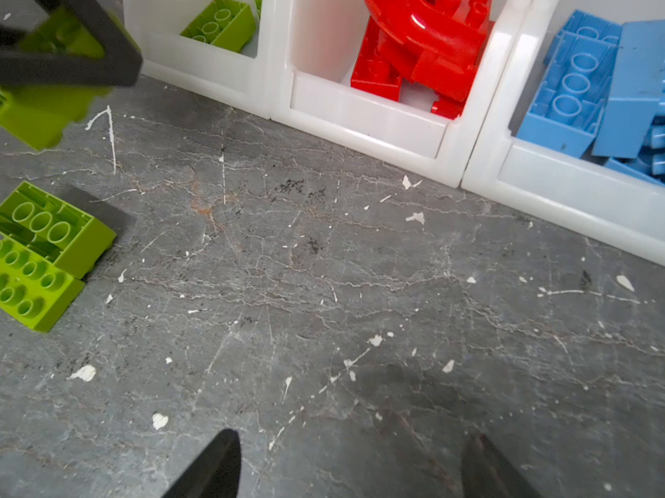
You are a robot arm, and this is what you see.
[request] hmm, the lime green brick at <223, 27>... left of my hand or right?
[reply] Left.
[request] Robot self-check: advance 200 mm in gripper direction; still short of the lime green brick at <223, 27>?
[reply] Yes.
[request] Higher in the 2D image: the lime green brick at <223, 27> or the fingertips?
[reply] The lime green brick at <223, 27>.
